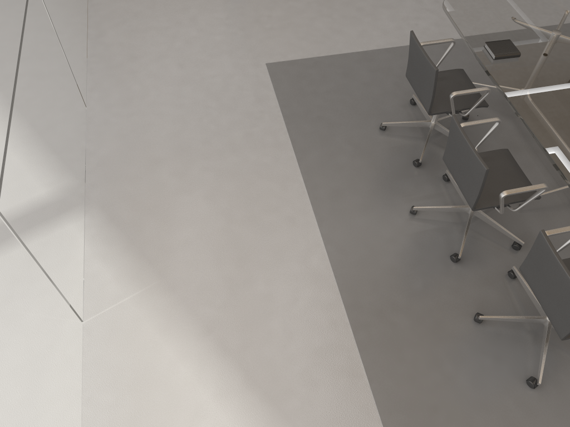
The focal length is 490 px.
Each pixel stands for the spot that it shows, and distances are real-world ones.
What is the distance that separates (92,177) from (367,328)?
217 cm

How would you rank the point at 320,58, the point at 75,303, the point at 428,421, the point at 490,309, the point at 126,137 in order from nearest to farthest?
1. the point at 428,421
2. the point at 75,303
3. the point at 490,309
4. the point at 126,137
5. the point at 320,58

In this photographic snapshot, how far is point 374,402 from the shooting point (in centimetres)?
263

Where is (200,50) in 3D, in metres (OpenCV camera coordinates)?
(-0.75, -1.45, 4.40)

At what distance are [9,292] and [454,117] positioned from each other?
237 centimetres

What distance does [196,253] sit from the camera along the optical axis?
316 centimetres

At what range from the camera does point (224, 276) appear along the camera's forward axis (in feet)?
10.1

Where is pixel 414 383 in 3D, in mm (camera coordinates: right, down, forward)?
(704, 926, 2687)

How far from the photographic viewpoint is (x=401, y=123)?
12.3ft

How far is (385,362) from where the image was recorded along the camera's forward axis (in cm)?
275

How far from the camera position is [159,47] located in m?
4.42

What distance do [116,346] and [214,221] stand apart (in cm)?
100

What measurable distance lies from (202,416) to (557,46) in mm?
3228

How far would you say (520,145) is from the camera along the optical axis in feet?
12.4

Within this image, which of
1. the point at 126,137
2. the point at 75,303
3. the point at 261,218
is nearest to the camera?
the point at 75,303

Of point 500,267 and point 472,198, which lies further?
point 500,267

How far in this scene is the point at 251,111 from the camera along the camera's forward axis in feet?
13.0

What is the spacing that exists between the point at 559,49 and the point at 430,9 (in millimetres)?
1856

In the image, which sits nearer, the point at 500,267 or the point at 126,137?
the point at 500,267

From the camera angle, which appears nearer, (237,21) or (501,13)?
(501,13)

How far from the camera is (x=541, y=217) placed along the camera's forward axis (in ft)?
11.0

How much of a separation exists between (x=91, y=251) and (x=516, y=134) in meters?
3.23

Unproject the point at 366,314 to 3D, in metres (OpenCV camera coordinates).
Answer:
(0.48, 0.60, 2.92)
